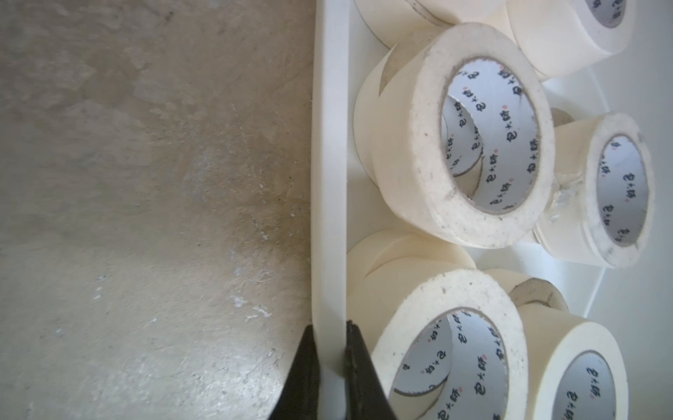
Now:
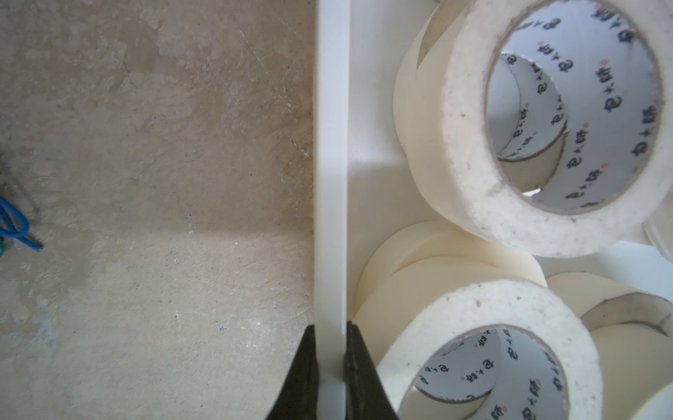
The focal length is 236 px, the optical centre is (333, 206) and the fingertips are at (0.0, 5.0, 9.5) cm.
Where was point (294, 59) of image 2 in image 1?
[278, 146]
